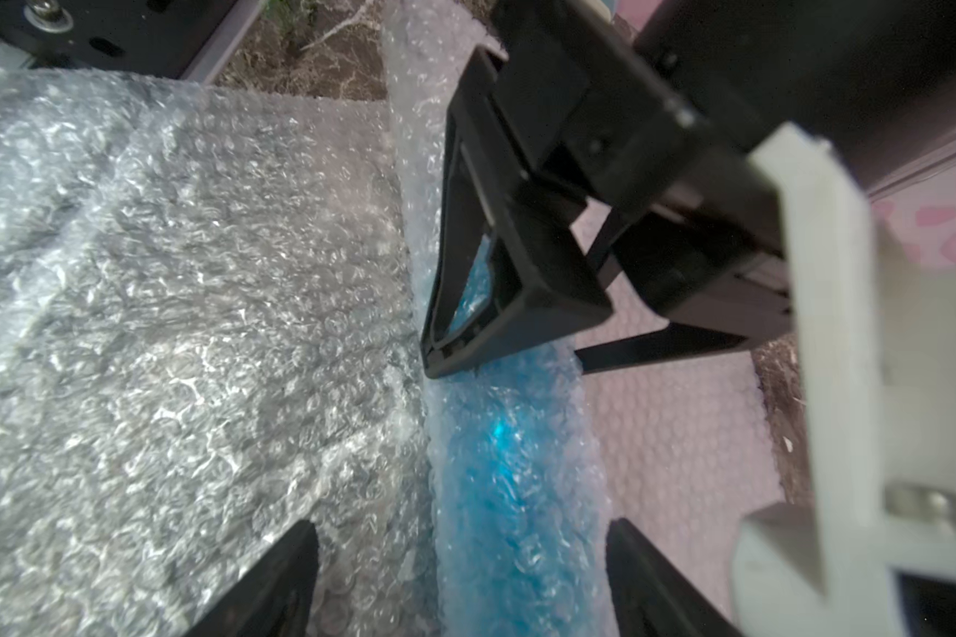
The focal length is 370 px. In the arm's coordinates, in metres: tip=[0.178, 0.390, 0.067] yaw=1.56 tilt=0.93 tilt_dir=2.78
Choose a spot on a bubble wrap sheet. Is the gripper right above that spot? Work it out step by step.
Bubble wrap sheet: at (181, 363)
Where the gripper would land: (400, 523)
Offset right in the picture: about -0.084 m
Offset up in the picture: about 0.049 m
Picture right, in the arm's axes = (cos(yaw), sin(yaw)) = (cos(1.56), sin(1.56)) = (0.011, 1.000)
Picture up, in the arm's axes = (-sin(yaw), cos(yaw)) = (-1.000, 0.011)
Move = offset right * picture right + offset up * picture up = -0.084 * (0.011, 1.000) + 0.049 * (-1.000, 0.011) = (-0.050, -0.083) m
Goal = tip + move = (0.178, 0.390) + (-0.050, -0.083) = (0.128, 0.307) m
Length of the move = sqrt((-0.050)^2 + (-0.083)^2) = 0.097 m
Lined up (within 0.02 m)? 0.097 >= 0.02, so no
